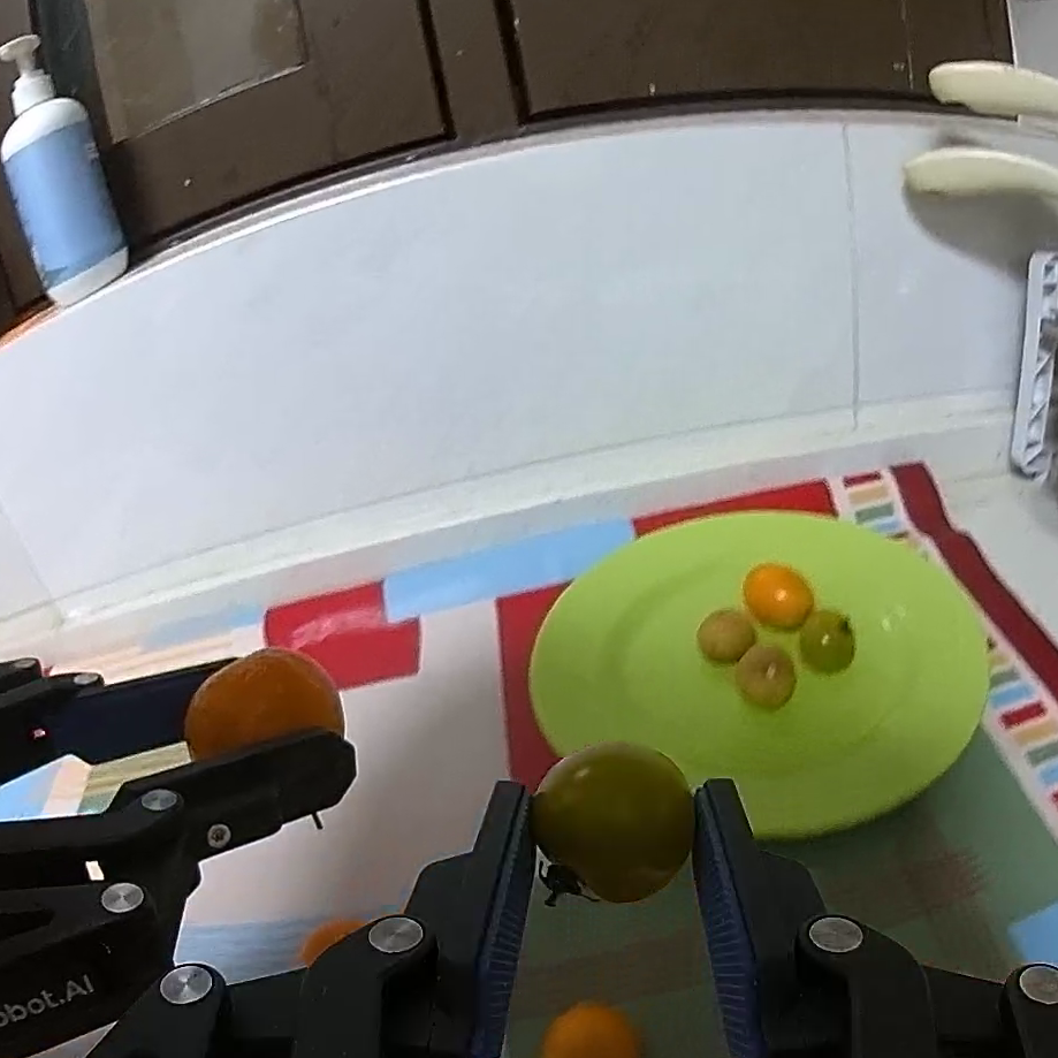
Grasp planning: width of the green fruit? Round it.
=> 0.03m
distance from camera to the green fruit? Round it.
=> 0.11m
